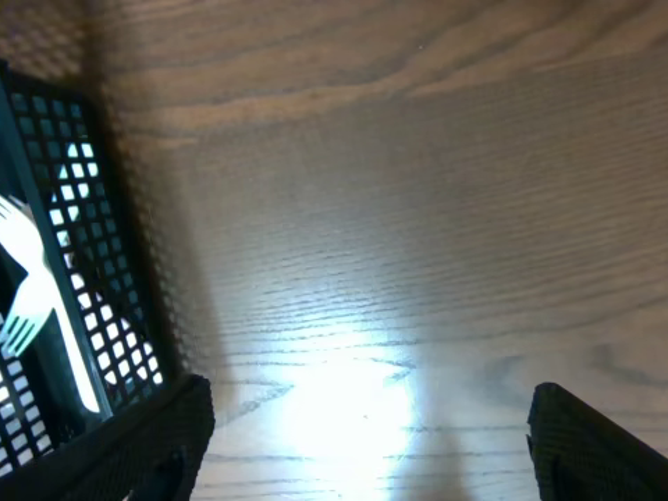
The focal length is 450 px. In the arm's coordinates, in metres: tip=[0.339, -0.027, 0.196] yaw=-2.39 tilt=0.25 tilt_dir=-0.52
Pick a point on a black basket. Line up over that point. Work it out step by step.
Black basket: pixel (14, 132)
Spot straight below the gripper: (393, 243)
Offset right in the image ≈ -0.184 m
Offset up in the image ≈ 0.067 m
Image right, in the arm's axes = (cos(yaw), sin(yaw)) = (cos(-2.39), sin(-2.39)) = (-0.731, -0.683)
Image up, in the arm's axes = (-sin(yaw), cos(yaw)) = (0.683, -0.731)
Move = offset right * image right + offset up * image up = -0.184 * (-0.731, -0.683) + 0.067 * (0.683, -0.731) = (0.180, 0.077) m
Target = tip + move = (0.339, -0.027) + (0.180, 0.077) = (0.519, 0.050) m
Length of the move = sqrt(0.180^2 + 0.077^2) = 0.196 m
Already lined up (within 0.02 m)? 0.196 >= 0.02, so no
